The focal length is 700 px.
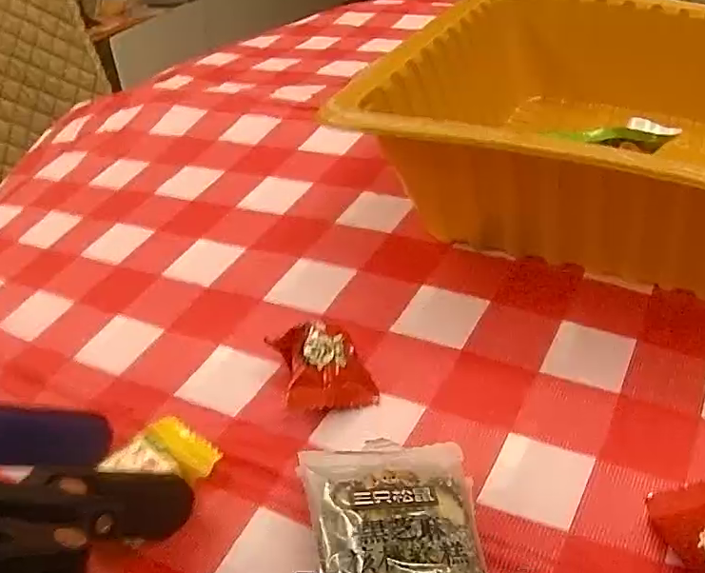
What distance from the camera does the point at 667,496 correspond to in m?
0.18

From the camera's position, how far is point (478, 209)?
0.27 metres

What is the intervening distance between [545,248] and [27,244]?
258 millimetres

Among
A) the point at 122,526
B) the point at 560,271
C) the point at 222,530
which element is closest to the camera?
the point at 122,526

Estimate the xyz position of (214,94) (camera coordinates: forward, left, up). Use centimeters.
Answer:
(44.9, 9.0, 12.7)

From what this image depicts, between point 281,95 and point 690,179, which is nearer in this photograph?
point 690,179

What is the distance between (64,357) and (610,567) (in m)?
0.21

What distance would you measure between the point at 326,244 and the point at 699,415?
165mm

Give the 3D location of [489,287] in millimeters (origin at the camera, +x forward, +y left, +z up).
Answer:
(264, -51, 0)

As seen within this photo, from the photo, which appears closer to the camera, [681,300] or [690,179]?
[690,179]

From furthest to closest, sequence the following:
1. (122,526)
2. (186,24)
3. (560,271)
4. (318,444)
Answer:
(186,24) → (560,271) → (318,444) → (122,526)

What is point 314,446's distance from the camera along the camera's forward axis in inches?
8.37

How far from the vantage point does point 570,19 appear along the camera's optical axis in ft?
1.22

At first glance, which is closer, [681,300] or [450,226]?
[681,300]

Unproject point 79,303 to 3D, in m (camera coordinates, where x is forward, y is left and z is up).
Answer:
(0.295, 0.119, -0.004)

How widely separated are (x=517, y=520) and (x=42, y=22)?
992mm

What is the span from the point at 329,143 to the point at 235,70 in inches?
6.43

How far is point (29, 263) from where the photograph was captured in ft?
1.09

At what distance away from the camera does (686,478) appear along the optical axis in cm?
18.4

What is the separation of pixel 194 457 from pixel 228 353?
57mm

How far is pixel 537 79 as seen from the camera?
0.39m

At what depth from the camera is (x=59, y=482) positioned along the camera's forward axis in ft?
0.50

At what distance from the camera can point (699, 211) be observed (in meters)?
0.21
